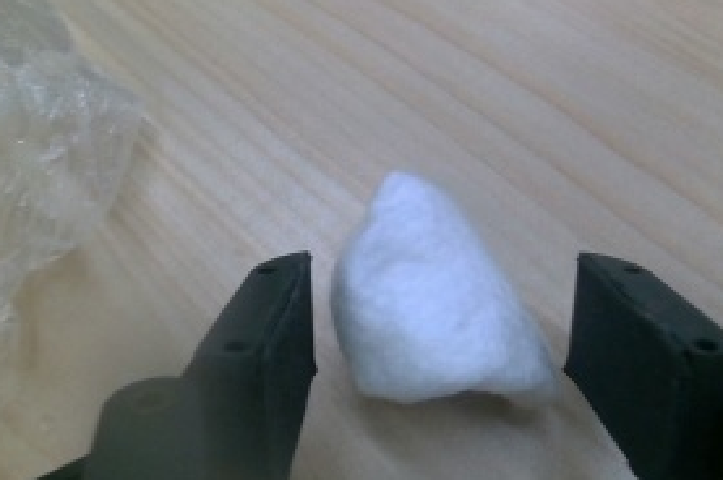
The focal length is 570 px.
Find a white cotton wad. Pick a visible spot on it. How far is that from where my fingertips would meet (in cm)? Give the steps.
Where the fingertips would meet: pixel (438, 293), depth ≈ 11.2 cm
White cotton wad: pixel (434, 293), depth ≈ 9.2 cm
Forward = object depth − fingertip depth = 9.2 − 11.2 = -2.0 cm
Right of the fingertips ≈ -0.2 cm
Down from the fingertips ≈ -0.1 cm
Distance = √(forward² + right² + down²) = √((-2.0)² + (-0.2)² + (-0.1)²) = 2.0 cm
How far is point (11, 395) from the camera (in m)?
0.13
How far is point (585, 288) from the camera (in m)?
0.09
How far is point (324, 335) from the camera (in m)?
0.13
